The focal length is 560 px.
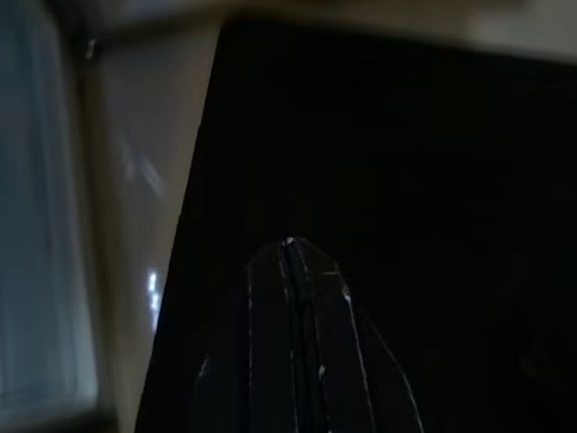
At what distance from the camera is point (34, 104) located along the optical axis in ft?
2.036

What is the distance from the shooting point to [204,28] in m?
0.803

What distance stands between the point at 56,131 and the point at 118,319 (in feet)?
0.779

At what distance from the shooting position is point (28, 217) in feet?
1.815

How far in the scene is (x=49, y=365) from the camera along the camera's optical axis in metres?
0.538

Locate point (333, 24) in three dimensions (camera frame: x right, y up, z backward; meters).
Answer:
(0.065, 0.283, -0.814)

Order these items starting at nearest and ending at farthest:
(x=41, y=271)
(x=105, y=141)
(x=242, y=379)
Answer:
(x=242, y=379)
(x=41, y=271)
(x=105, y=141)

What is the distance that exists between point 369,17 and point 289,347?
81.1 centimetres

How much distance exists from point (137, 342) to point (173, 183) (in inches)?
8.14

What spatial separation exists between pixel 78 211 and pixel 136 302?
0.434 ft

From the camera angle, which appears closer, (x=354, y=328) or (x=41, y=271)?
(x=354, y=328)

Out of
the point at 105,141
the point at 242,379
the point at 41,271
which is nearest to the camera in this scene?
the point at 242,379

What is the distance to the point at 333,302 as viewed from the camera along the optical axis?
85mm

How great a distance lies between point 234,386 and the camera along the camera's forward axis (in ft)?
0.233

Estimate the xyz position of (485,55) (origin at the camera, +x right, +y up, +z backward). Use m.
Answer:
(0.278, 0.230, -0.802)

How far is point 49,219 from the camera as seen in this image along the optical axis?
1.925 ft

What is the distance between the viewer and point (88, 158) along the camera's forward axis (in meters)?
0.725

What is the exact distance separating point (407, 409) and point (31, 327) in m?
0.529

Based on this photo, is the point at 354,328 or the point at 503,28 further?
the point at 503,28

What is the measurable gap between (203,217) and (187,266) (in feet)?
0.216

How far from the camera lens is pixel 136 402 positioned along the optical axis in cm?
64.6

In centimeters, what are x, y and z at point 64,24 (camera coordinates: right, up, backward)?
(-30.2, 26.0, -72.1)

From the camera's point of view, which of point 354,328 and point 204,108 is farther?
point 204,108
